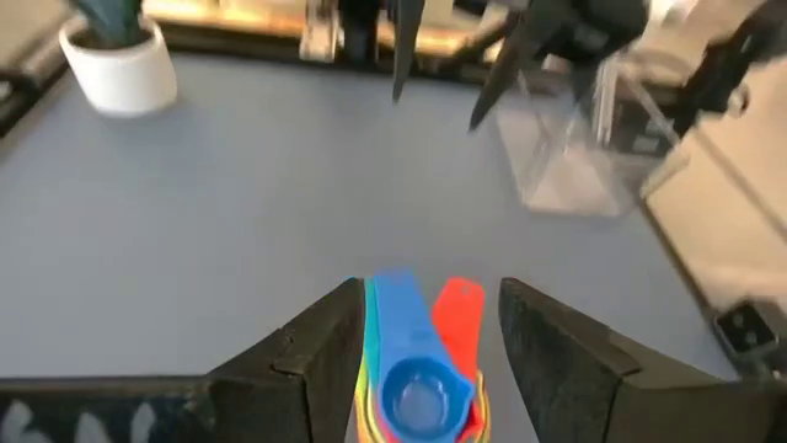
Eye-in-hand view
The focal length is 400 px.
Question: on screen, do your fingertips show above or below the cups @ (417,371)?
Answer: Above

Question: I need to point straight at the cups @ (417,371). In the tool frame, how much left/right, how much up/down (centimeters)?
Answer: right: 0.2, down: 11.3

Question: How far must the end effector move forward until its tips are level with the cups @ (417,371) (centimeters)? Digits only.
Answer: 10.4

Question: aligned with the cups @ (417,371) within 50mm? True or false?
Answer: False

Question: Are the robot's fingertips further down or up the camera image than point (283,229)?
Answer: Down

